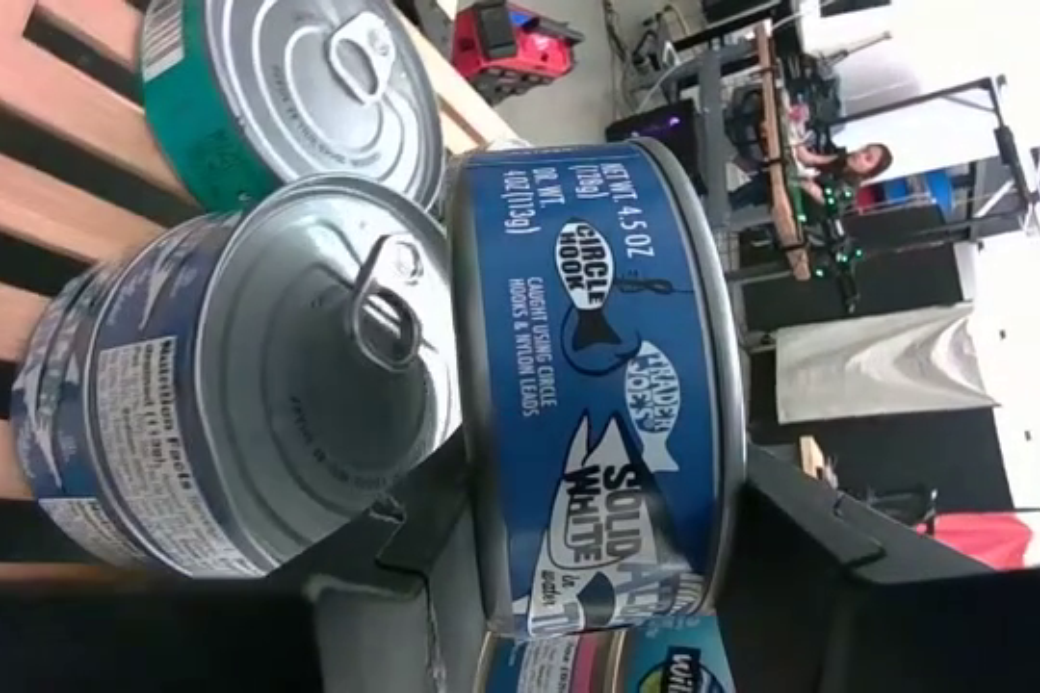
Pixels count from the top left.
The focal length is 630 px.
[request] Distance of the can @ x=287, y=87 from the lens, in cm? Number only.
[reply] 16.2
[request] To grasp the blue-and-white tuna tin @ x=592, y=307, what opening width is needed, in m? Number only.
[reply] 0.035
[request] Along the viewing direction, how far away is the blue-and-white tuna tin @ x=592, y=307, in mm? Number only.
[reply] 79
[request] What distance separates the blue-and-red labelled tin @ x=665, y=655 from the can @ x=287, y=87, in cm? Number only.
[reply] 17.4
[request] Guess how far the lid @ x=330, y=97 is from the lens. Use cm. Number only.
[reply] 17.5
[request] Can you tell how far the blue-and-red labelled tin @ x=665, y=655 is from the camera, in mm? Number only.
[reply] 157
